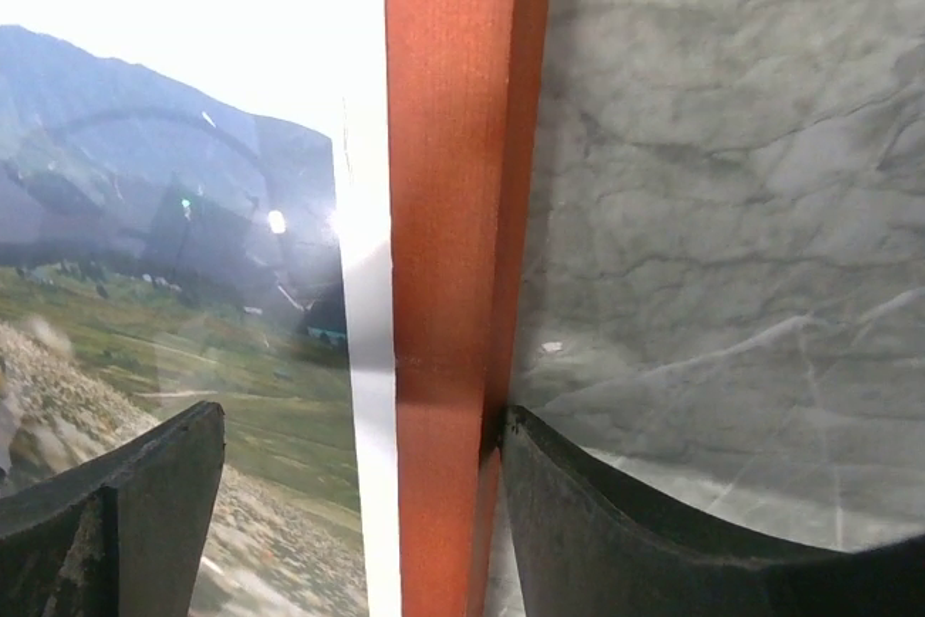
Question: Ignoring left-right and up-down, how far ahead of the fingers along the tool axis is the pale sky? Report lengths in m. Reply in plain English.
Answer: Around 0.047 m forward.

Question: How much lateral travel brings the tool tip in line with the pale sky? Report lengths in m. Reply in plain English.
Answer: Around 0.022 m left.

